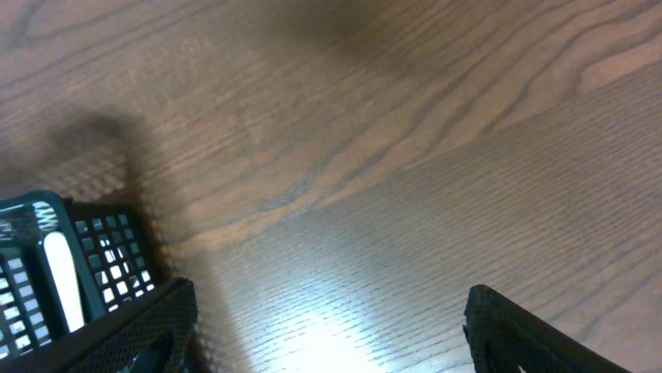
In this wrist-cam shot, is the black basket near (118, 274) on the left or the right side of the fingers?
left
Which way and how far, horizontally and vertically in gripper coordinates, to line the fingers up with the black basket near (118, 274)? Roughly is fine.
left by 0.15 m and down by 0.09 m
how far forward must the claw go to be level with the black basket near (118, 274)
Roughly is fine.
about 0.12 m
